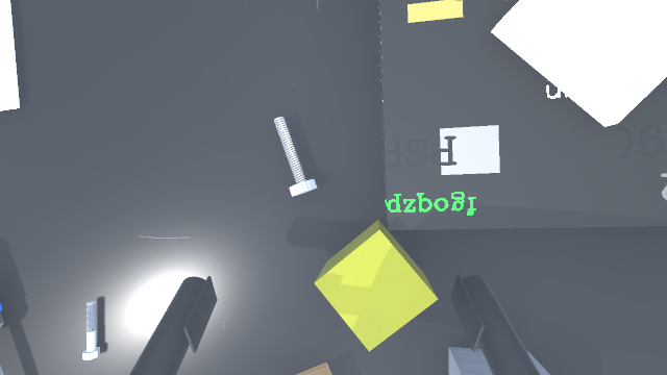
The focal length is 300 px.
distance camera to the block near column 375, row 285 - 4 inches
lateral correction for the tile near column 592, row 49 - Right
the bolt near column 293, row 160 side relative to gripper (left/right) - Left
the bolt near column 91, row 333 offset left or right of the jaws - Left: 5 inches
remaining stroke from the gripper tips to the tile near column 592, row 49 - 1 inch
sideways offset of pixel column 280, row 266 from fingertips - Left: 1 inch
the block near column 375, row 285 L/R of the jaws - Right
